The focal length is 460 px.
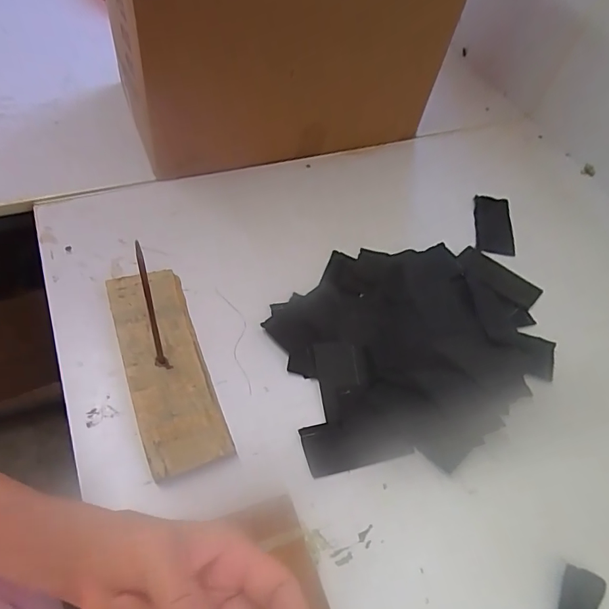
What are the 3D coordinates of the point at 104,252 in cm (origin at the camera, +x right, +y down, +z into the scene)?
(-27.3, -6.8, 60.8)

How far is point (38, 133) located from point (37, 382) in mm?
618

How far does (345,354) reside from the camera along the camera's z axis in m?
0.537

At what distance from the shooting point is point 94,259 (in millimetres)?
600

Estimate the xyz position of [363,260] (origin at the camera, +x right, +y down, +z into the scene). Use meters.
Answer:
(0.080, -0.057, 0.659)

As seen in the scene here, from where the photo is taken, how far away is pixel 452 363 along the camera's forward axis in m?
0.540

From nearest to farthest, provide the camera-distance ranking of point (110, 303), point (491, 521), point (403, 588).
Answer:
point (403, 588) → point (491, 521) → point (110, 303)

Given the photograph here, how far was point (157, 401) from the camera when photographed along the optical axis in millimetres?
465

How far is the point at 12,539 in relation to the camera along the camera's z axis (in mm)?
235

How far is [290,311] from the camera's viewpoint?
580mm

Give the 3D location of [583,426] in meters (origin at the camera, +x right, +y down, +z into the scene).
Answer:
(0.328, 0.148, 0.558)

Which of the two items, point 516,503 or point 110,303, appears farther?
point 110,303

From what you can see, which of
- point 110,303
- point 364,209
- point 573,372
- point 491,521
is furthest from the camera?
point 364,209

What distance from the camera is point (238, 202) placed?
712mm

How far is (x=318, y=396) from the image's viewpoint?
51.7 centimetres

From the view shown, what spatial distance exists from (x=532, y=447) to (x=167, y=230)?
53.5 centimetres

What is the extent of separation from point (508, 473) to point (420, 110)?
599mm

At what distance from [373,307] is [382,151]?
360mm

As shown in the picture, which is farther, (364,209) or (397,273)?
(364,209)

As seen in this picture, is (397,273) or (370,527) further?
(397,273)

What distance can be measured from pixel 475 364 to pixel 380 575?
10.15 inches

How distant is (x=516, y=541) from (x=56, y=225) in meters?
0.682

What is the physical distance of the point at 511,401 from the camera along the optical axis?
1.747ft
